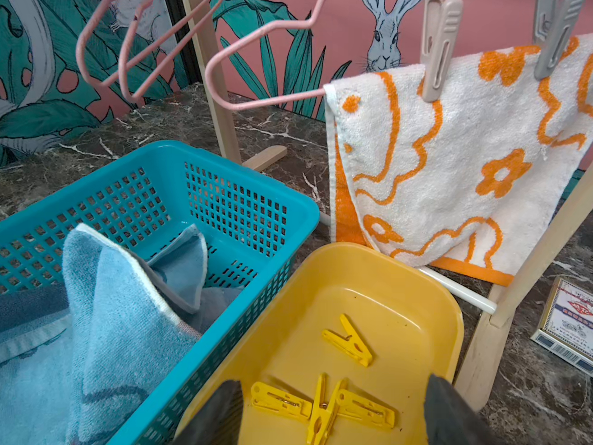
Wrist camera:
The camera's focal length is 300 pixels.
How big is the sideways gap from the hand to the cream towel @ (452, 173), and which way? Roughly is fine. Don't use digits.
right one hundred five millimetres
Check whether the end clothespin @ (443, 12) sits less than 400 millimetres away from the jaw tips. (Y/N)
Y
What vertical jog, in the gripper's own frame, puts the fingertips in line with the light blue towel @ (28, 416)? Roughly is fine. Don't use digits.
down one hundred fifty millimetres
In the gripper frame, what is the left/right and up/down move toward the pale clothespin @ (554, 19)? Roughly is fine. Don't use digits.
right one hundred fifty-two millimetres and up one hundred ten millimetres
